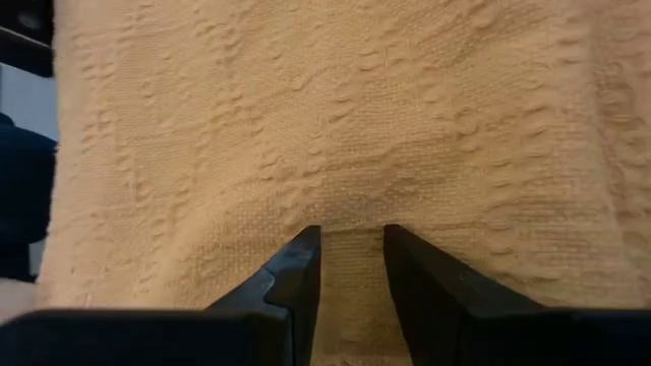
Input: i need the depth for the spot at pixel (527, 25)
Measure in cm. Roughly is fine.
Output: Close to 10 centimetres.
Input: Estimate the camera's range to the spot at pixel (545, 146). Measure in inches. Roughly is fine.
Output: The spot at pixel (545, 146) sits about 4 inches away.
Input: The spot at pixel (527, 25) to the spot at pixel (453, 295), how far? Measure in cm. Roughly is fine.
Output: Roughly 9 centimetres.
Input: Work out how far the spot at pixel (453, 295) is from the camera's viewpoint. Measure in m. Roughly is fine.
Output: Depth: 0.06 metres.
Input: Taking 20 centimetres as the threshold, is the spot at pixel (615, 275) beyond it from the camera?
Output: no
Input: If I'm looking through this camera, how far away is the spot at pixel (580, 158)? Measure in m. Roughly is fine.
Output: 0.09 metres.
